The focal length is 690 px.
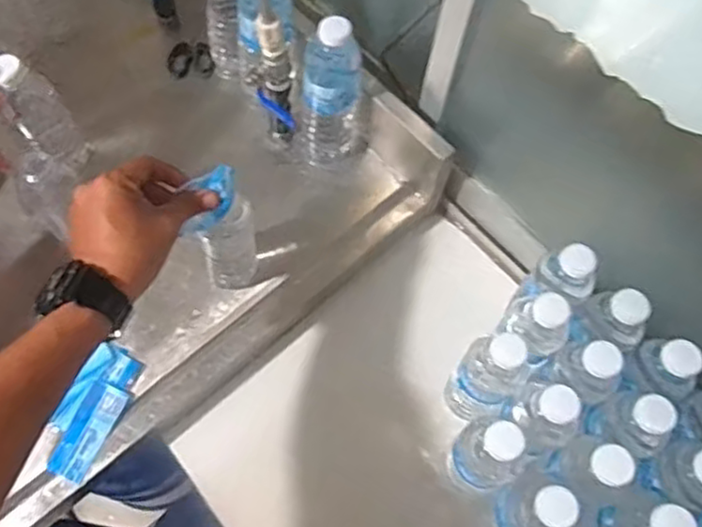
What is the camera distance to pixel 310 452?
0.76 metres

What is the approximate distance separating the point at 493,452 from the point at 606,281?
25.1cm

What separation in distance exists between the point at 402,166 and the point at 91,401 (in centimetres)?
43.9

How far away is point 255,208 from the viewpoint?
2.692 ft

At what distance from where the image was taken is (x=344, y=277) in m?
0.82

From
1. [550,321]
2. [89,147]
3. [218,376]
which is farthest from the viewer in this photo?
[89,147]

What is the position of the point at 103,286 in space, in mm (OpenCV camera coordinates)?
(-190, 17, 520)

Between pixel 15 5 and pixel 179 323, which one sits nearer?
pixel 179 323

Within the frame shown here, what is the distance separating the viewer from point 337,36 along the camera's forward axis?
2.194 ft

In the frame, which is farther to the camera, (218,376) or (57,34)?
(57,34)

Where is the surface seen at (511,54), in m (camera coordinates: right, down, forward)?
(0.167, -0.219, 0.712)

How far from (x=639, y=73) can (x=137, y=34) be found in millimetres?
673

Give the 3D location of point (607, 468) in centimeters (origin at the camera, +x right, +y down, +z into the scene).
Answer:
(20.7, 16.4, 59.2)

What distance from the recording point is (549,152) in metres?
0.75

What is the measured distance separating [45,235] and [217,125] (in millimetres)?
250

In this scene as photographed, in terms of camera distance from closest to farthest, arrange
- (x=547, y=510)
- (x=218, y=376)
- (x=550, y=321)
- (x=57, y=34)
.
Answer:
(x=547, y=510) → (x=550, y=321) → (x=218, y=376) → (x=57, y=34)

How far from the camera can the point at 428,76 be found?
71.7cm

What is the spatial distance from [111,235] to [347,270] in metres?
0.33

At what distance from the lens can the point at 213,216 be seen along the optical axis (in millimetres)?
617

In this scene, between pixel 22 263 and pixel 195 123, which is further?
pixel 195 123

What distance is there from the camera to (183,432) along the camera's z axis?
0.74m

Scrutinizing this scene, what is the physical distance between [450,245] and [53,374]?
507 mm

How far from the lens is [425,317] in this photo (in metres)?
0.81
